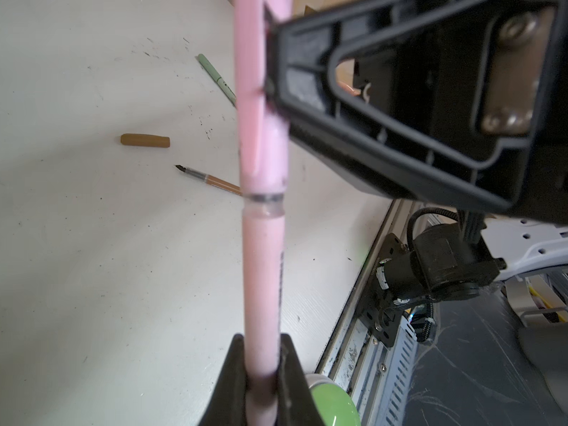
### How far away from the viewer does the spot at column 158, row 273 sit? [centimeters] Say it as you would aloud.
Twenty-four centimetres.

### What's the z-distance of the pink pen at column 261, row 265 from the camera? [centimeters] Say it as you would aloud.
Six centimetres.

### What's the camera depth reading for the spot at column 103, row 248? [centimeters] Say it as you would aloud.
Twenty-three centimetres.

